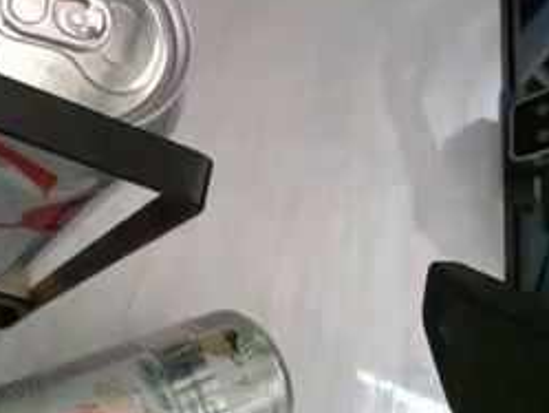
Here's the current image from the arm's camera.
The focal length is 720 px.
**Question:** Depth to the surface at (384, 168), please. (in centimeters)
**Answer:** 42.1

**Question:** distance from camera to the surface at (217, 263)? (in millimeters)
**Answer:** 341

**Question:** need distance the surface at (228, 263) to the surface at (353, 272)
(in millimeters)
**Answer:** 74

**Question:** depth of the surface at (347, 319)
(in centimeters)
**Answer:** 37.4

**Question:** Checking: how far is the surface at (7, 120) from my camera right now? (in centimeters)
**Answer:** 11.8

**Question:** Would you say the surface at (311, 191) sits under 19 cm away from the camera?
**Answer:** Nope.

